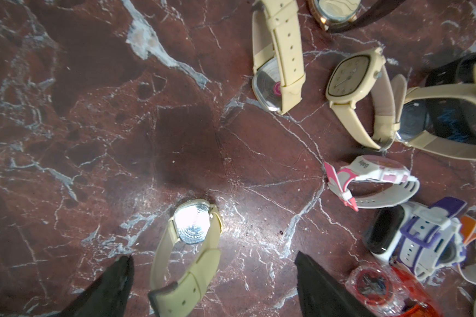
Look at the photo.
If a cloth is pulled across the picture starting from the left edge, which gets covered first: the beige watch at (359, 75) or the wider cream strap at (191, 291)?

The wider cream strap

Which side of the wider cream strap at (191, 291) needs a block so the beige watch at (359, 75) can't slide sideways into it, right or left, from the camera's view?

Right

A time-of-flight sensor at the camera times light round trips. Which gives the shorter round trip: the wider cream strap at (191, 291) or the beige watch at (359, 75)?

The wider cream strap

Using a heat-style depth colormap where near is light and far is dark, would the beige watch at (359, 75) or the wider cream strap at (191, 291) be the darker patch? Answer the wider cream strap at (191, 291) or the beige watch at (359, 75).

The beige watch

